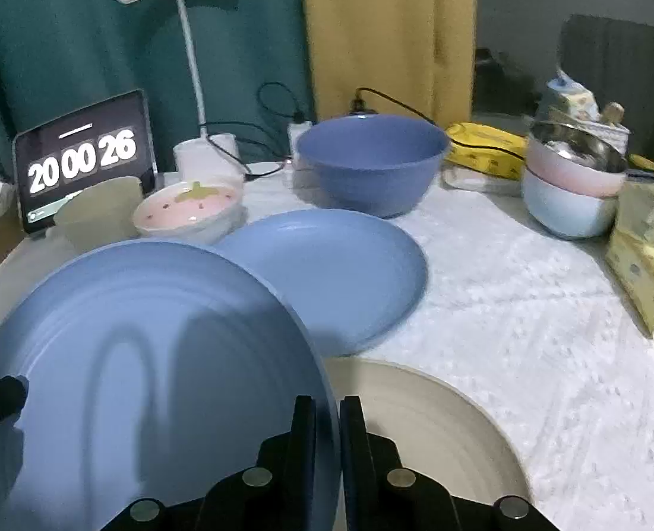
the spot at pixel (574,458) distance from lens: 15.8 centimetres
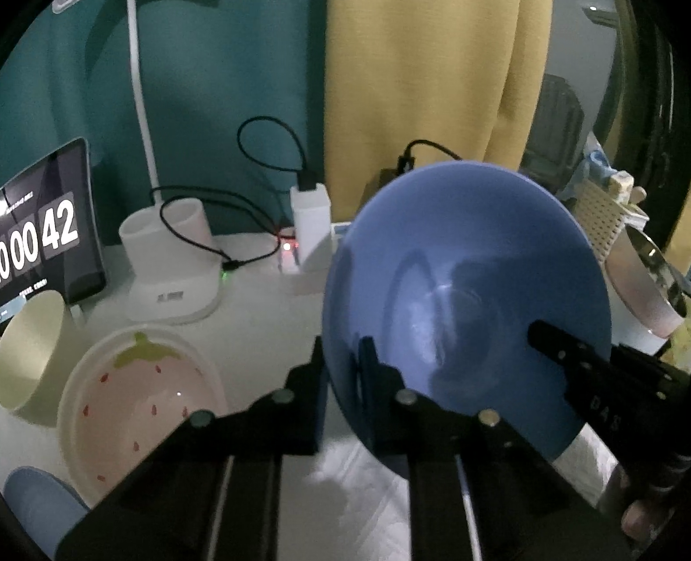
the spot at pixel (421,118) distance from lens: 20.0 centimetres
